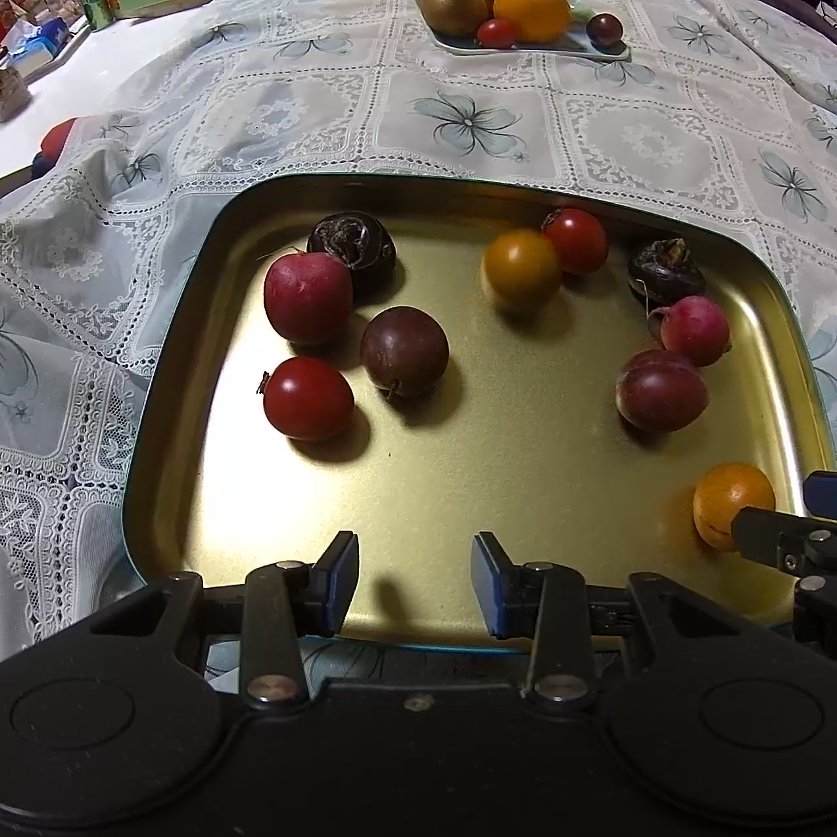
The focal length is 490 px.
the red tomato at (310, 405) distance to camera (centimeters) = 19
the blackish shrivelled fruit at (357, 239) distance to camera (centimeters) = 22
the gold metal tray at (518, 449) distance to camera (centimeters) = 21
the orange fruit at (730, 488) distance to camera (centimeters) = 17
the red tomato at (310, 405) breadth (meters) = 0.04
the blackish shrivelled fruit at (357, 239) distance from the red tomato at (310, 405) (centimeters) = 9
